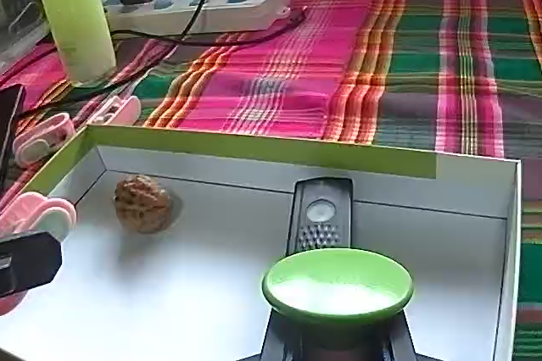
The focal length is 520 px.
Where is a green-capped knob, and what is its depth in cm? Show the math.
Pixel: (336, 286)
Edges: (262, 283), (412, 288)
Size in the image = √((412 - 262)² + (288 - 283)²) = 150 px
Physical size ≈ 3.2 cm
Depth = focal length · physical size / size in the image = 520 · 3.2 / 150 = 11.1 cm
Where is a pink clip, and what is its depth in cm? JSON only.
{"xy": [30, 209], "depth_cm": 16.5}
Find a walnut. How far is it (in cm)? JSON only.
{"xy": [143, 202], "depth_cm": 24.7}
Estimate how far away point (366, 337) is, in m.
0.103
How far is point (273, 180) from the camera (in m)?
0.264
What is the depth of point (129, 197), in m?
0.246
